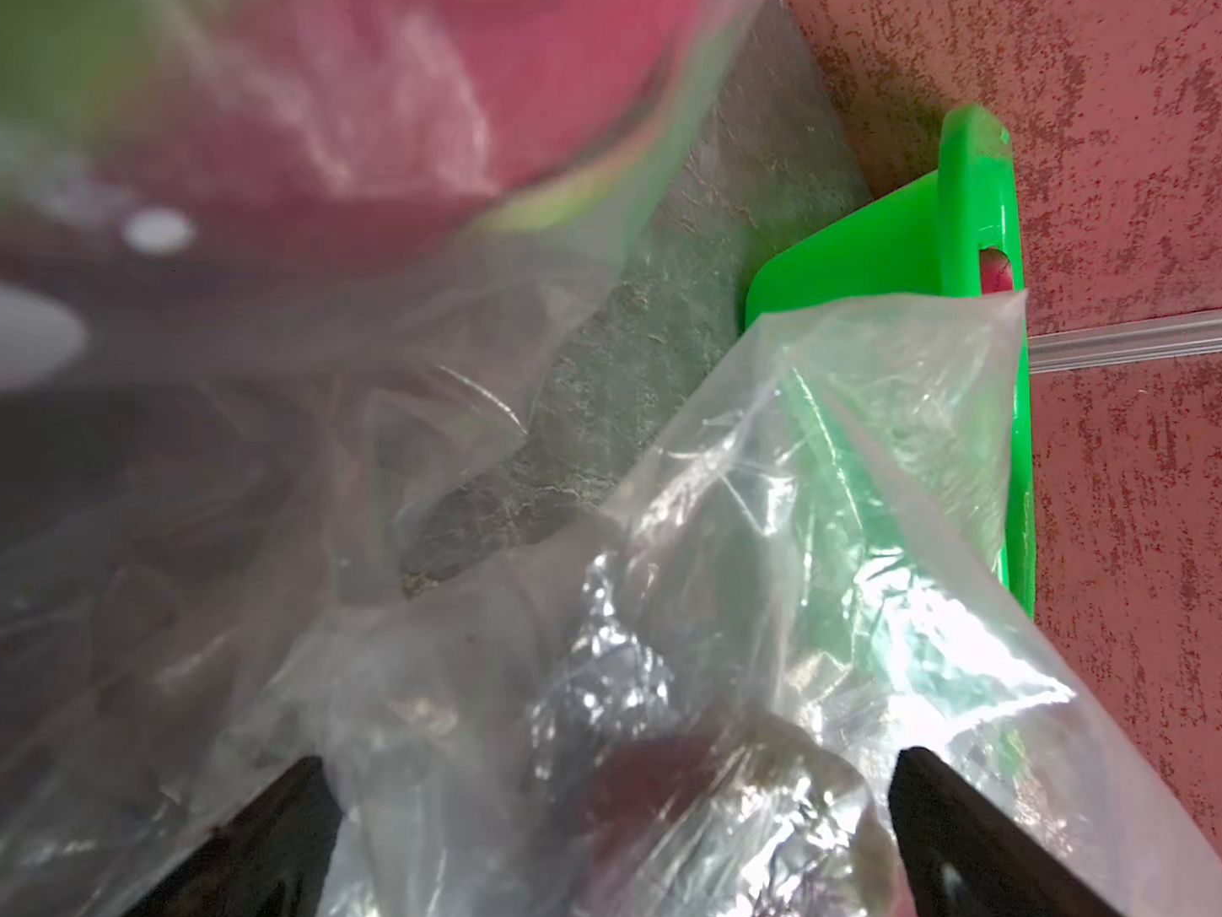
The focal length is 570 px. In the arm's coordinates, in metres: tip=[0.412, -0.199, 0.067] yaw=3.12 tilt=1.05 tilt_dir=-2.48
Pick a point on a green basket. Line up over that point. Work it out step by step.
Green basket: at (904, 245)
Going straight down, the gripper lands at: (422, 716)
Error right in the picture ≈ 0.133 m
Error up in the picture ≈ 0.131 m
Picture right, in the arm's axes = (cos(yaw), sin(yaw)) = (cos(3.12), sin(3.12)) = (-1.000, 0.022)
Picture up, in the arm's axes = (-sin(yaw), cos(yaw)) = (-0.022, -1.000)
Move = error right * picture right + error up * picture up = 0.133 * (-1.000, 0.022) + 0.131 * (-0.022, -1.000) = (-0.136, -0.128) m
Goal = tip + move = (0.412, -0.199) + (-0.136, -0.128) = (0.276, -0.327) m
Distance to move = sqrt((-0.136)^2 + (-0.128)^2) = 0.187 m
Lined up before moving (within 0.02 m)? 0.187 >= 0.02, so no
